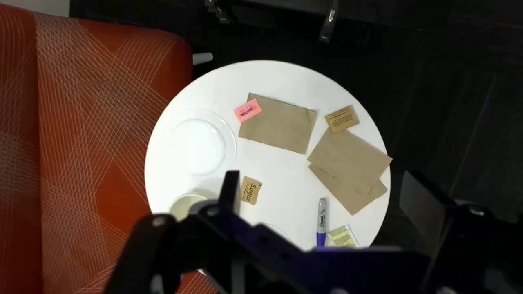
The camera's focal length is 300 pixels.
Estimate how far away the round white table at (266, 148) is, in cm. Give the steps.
Actual size: about 57.1 cm
Edges: (157, 122), (390, 178)
Size in pixels = sqrt((390 - 157)^2 + (178 - 122)^2) = 240 px
Distance = focal length * actual size / size in pixels = 300 * 57.1 / 240 = 71.4 cm
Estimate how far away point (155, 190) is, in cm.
75.3
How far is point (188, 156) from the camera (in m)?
0.734
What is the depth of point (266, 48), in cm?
143.7
